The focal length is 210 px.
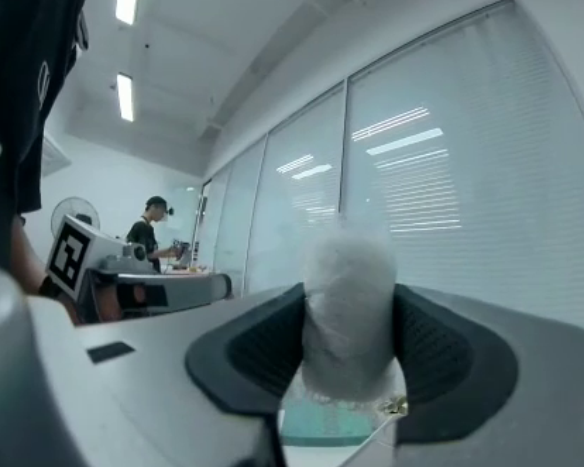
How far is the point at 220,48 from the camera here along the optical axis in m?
2.087

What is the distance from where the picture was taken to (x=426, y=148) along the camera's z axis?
0.693m

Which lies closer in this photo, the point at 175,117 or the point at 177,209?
the point at 175,117

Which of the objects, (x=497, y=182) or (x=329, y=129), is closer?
(x=497, y=182)

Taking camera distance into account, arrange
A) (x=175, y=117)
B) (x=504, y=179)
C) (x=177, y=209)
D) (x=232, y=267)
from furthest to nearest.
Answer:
(x=177, y=209), (x=175, y=117), (x=232, y=267), (x=504, y=179)

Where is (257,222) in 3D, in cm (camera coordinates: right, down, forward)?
(-30.7, -9.5, 193.4)

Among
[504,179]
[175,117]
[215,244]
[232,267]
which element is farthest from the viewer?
[175,117]

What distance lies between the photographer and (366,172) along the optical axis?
37.92 inches

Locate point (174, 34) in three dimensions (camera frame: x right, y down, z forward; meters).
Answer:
(-1.683, -2.315, 1.898)

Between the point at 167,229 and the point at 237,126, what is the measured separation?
2.909 metres

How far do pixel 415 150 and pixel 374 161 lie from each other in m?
0.220

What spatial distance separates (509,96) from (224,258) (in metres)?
2.748

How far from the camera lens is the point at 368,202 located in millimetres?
936

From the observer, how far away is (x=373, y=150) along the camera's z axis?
0.935 m

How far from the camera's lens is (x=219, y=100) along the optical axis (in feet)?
10.690

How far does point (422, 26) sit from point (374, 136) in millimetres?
726

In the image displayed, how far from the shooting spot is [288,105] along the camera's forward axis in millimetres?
1796

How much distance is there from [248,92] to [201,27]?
1.410 meters

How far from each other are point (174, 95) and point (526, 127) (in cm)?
459.9

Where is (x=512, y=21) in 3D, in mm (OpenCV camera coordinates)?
(877, -847, 279)

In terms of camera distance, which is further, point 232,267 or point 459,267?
point 232,267

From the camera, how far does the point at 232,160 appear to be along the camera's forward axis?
310.9 centimetres

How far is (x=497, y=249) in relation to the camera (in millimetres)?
477
